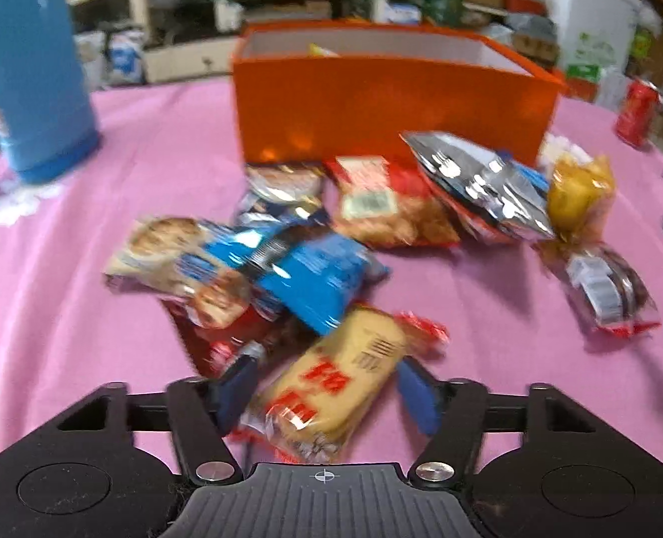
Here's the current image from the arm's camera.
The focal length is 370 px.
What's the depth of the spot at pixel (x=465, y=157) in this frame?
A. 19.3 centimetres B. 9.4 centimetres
A. 19.3 centimetres
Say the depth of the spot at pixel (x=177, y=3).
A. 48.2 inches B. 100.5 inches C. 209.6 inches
A. 48.2 inches
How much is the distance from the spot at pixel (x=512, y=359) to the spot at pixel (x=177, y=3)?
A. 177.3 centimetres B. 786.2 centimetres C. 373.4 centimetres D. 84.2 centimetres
A. 177.3 centimetres
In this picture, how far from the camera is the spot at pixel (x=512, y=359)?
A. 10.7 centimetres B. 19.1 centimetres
B. 19.1 centimetres
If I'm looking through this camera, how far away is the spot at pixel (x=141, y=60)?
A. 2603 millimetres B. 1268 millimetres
B. 1268 millimetres
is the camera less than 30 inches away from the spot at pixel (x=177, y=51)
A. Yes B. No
B. No
